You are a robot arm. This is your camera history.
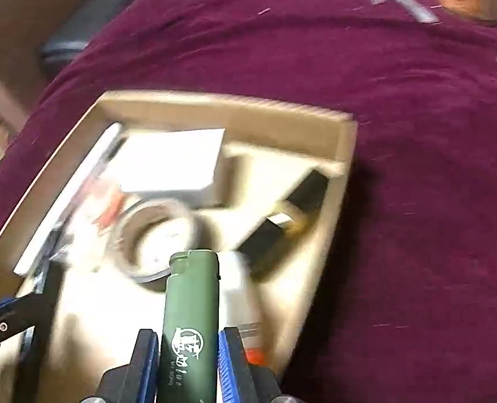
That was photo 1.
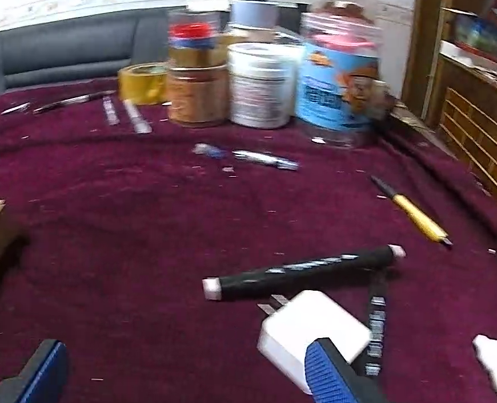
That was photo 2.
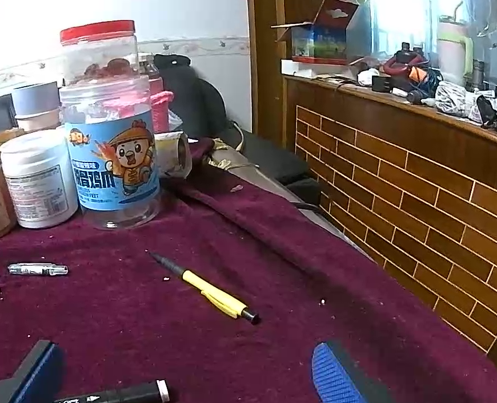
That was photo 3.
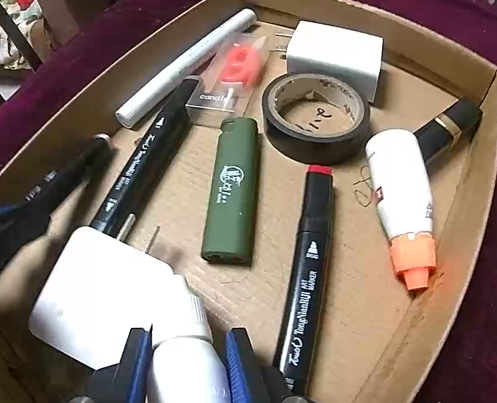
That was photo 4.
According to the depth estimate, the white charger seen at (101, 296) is 0.117 meters from the camera.
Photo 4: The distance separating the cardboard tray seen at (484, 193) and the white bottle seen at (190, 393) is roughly 0.140 meters.
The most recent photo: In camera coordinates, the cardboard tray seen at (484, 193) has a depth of 0.129 meters.
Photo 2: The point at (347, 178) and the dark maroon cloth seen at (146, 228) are 0.220 meters apart.
